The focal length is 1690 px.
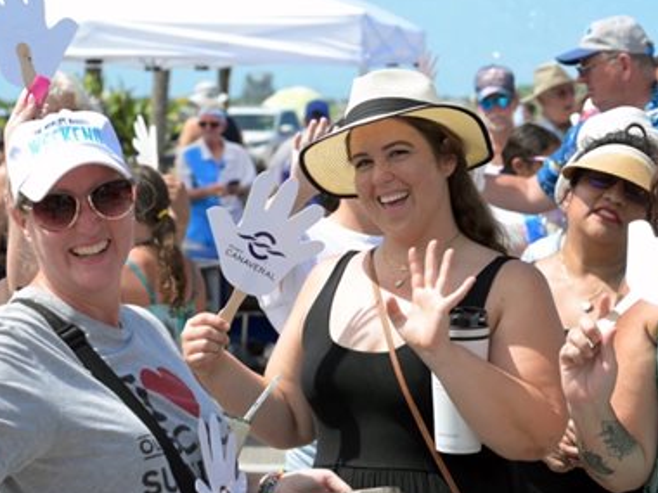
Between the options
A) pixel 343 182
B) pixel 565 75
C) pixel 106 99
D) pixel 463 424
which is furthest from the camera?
pixel 106 99

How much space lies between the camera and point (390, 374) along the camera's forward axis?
3.49 m

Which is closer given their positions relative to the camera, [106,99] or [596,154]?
[596,154]

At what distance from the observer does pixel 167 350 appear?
9.28ft

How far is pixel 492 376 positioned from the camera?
3.32 m

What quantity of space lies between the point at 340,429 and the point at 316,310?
0.99ft

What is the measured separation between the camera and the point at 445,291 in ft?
11.5

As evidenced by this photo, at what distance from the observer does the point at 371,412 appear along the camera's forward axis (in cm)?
351

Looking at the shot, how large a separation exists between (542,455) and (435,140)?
763 millimetres

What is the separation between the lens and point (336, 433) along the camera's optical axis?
11.8 ft

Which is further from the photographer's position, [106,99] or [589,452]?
[106,99]

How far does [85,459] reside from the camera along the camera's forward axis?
247cm

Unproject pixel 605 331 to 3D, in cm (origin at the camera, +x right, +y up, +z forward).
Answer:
(51, -16, 310)

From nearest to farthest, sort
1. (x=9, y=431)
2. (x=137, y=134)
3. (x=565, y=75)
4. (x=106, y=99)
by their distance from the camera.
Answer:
(x=9, y=431) < (x=137, y=134) < (x=565, y=75) < (x=106, y=99)

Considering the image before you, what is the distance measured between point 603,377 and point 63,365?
115 centimetres

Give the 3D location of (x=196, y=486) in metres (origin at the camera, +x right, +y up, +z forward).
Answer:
(-0.20, -0.36, 2.55)

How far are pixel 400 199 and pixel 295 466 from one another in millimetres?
1119

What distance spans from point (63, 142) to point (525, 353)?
1224 millimetres

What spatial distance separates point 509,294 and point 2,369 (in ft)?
4.54

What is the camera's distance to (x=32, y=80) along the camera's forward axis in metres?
3.64

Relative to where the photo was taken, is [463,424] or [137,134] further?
[137,134]

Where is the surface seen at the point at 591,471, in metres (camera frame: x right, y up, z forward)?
(0.54, -0.46, 3.45)

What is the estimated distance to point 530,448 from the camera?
3395mm
